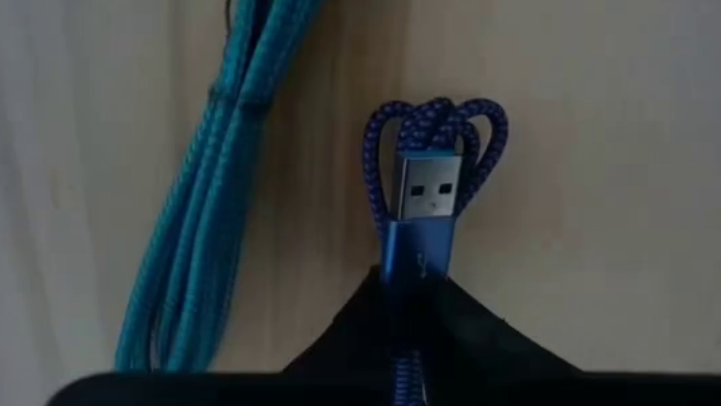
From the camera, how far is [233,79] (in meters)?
0.088

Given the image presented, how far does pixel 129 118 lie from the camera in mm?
101

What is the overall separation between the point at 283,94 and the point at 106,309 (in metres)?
0.074

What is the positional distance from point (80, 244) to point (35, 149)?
2.4 cm

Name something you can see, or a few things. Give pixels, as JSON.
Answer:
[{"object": "dark blue braided USB-C cable", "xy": [428, 145]}, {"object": "teal cable", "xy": [214, 200]}]

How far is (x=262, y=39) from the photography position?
87 millimetres

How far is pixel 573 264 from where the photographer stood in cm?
11.6

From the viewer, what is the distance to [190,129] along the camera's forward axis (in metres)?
0.102

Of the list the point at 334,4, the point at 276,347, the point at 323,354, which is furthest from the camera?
the point at 276,347

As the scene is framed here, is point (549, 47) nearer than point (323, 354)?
No

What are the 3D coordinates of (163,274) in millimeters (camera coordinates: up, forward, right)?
(-17, 103, -46)

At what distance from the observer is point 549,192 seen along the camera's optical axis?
0.110 meters

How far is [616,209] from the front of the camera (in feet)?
0.366

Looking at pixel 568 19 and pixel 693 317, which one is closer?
pixel 568 19

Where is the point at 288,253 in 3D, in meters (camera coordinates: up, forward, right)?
(-0.013, 0.112, -0.018)

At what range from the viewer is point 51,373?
4.75 inches
